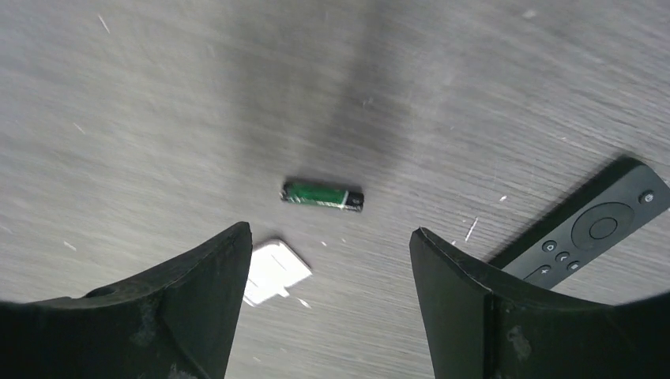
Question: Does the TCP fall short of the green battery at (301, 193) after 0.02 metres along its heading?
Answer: yes

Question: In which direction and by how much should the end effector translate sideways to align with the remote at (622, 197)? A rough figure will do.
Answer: right 0.15 metres

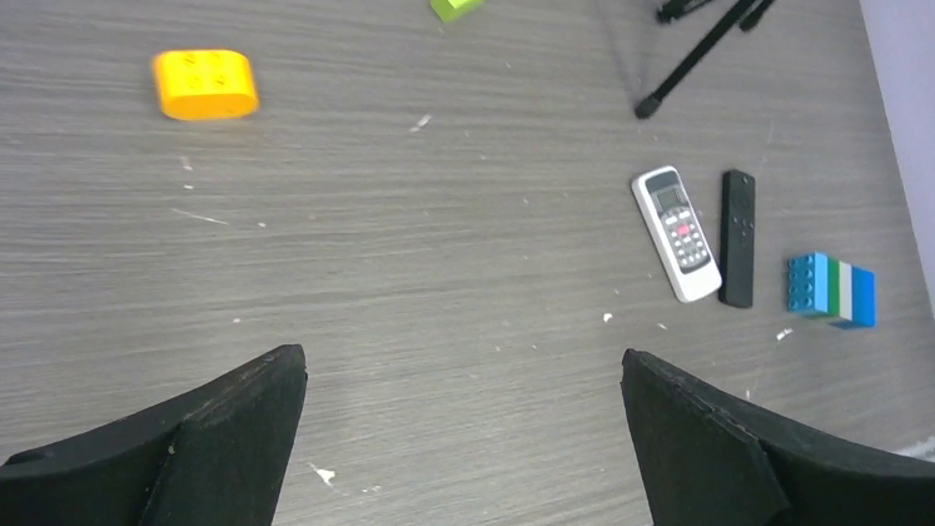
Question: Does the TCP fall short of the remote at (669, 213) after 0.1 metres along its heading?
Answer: yes

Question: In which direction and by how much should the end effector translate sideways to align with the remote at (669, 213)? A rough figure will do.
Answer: right 0.20 metres

